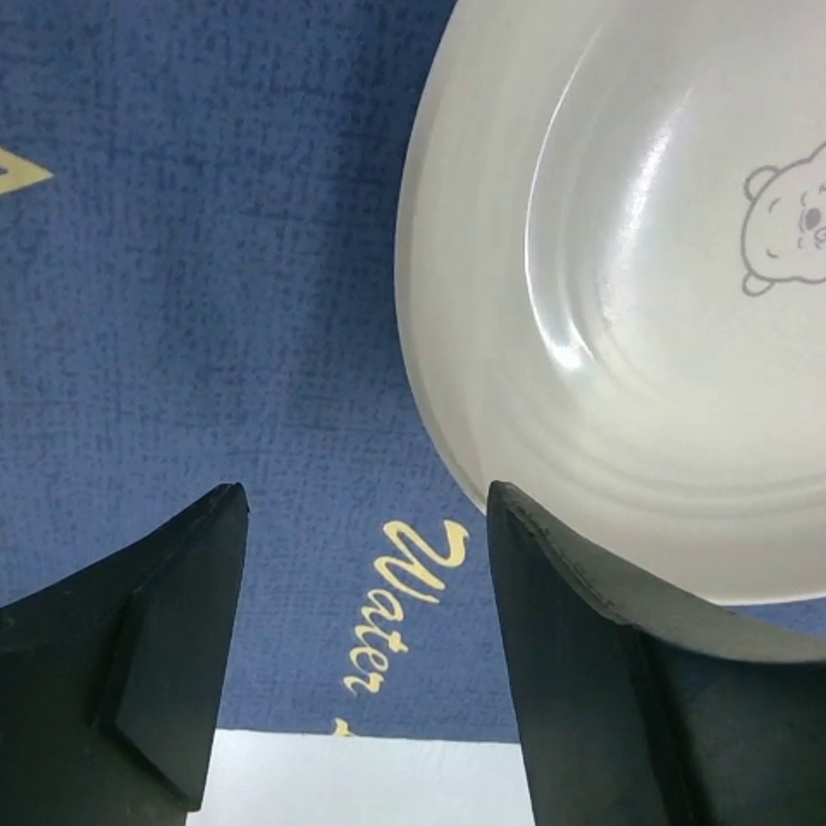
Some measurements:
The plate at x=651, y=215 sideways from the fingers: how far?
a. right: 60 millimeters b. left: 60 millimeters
a. right: 60 millimeters
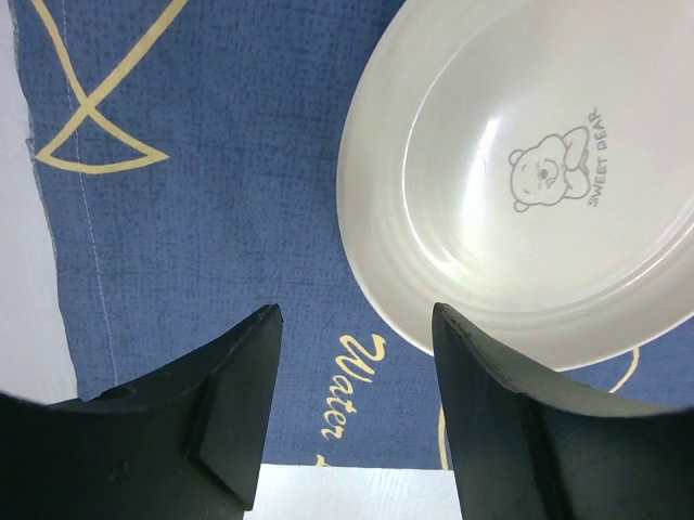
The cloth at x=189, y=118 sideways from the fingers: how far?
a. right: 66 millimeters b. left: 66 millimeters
b. left: 66 millimeters
